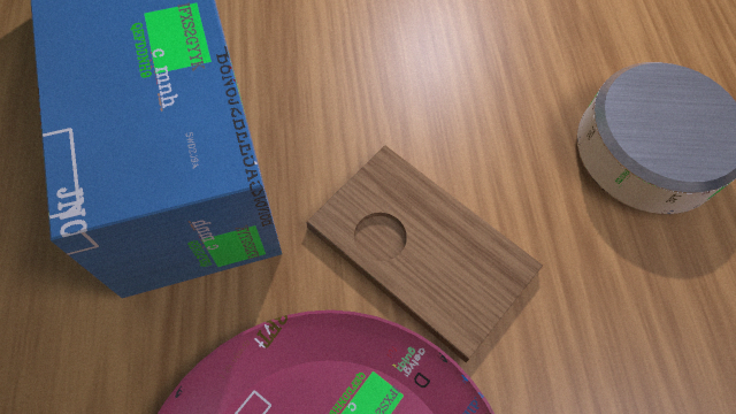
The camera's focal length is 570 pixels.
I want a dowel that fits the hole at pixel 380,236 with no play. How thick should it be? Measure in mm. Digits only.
28
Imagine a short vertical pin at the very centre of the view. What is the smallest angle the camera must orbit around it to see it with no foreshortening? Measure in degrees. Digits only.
64
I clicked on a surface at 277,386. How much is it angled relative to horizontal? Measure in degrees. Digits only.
0
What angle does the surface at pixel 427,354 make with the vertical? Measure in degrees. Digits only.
54
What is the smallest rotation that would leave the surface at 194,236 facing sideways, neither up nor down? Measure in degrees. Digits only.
0
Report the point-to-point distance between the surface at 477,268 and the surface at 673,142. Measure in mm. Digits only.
124
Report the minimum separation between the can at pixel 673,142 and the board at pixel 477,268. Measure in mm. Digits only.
63
